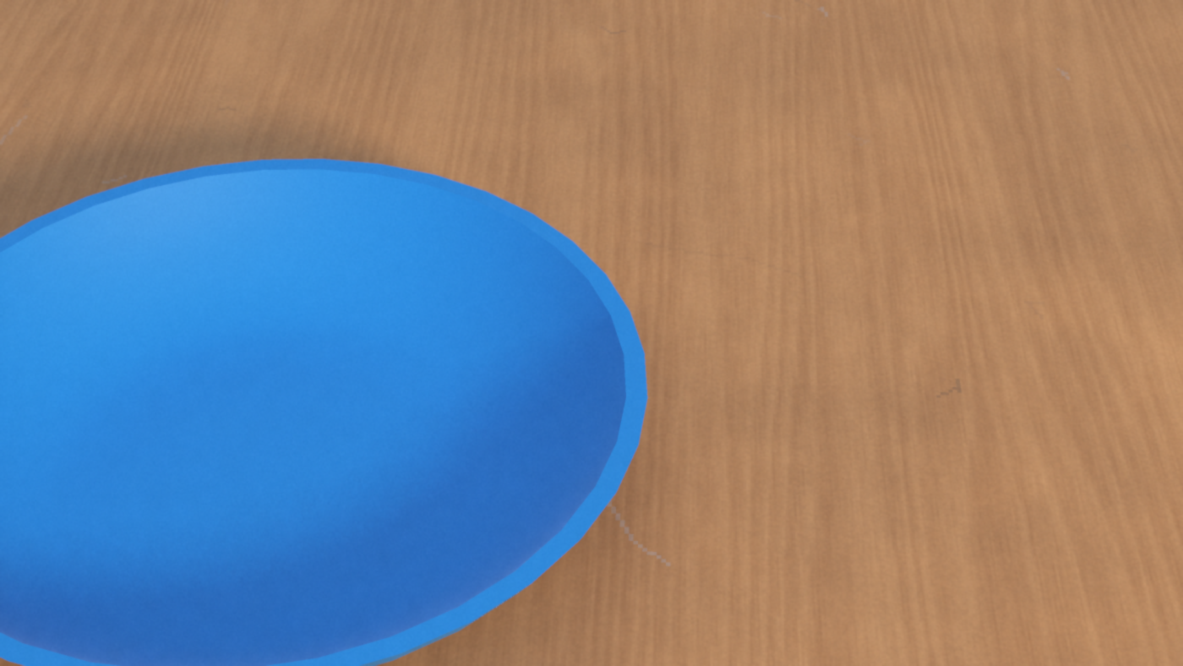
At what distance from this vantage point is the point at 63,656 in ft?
0.73

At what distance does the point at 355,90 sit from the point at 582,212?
0.197 feet

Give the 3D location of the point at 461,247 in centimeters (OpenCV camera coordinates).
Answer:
(-2.1, -1.4, 29.7)

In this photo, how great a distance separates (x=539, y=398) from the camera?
0.28m

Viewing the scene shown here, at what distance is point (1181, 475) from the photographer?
278 mm

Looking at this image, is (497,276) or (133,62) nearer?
(497,276)

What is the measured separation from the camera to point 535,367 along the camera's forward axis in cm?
28.2

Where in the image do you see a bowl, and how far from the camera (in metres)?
(296, 415), 0.282 metres

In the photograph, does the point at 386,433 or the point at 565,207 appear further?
the point at 565,207

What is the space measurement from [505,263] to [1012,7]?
0.15 meters

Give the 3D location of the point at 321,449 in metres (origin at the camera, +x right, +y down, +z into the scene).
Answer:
(-0.040, 0.017, 0.277)

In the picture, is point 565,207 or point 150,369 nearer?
point 150,369

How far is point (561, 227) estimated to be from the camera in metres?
0.33

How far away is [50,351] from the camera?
0.940ft

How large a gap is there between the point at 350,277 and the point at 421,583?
0.07m

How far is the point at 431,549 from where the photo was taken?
0.26m

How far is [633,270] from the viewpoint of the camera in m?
0.32
